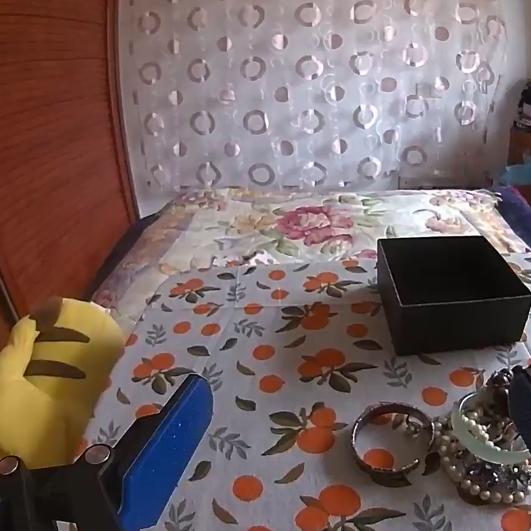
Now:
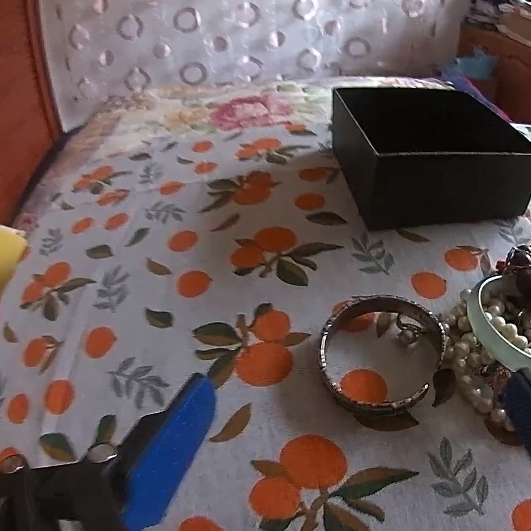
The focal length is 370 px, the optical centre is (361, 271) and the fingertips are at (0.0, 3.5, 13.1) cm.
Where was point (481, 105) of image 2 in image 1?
[494, 252]
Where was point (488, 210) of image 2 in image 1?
[490, 339]
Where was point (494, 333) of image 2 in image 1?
[466, 431]
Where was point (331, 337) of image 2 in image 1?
[361, 427]
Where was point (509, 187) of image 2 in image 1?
[504, 323]
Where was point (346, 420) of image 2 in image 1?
[364, 478]
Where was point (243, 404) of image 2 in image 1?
[299, 463]
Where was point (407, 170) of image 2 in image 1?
[424, 315]
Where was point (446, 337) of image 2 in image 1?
[435, 431]
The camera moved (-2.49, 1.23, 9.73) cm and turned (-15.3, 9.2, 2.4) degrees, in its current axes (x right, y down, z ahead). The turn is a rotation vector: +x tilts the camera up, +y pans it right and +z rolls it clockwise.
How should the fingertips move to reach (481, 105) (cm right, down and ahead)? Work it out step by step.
Match in image 1: (494, 252)
Lens distortion: too large to triangulate
Depth: about 28.5 cm
Right of the camera: about 10.4 cm
Down from the camera: about -14.3 cm
From the fingertips = (right, down, depth) - fingertips = (10.4, -14.3, 28.5) - (0.0, 3.5, 13.1) = (10.4, -17.8, 15.4) cm
Would the fingertips close on that exact spot? no
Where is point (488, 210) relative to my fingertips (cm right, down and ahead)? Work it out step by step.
Match in image 1: (490, 339)
Lens distortion: small
Corrected for the turn = (490, 339) rotated by (15.3, -9.2, -2.4) degrees = (426, 234)
Parallax in x = 426 - 488 = -62 px
Pixels from centre = 426 - 361 = 65 px
Depth = (focal length * move right - pixels from centre * move ahead) / parallax = (370 * (-2.49) - 65 * 9.73) / (-62) = (-921.3 - 632.45) / (-62) = -1553.75 / (-62) = 25.1 cm
Right of the camera: about 9.0 cm
Down from the camera: about -4.3 cm
From the fingertips = (right, down, depth) - fingertips = (9.0, -4.3, 25.1) - (0.0, 3.5, 13.1) = (9.0, -7.8, 12.0) cm
Would the fingertips close on that exact spot? no
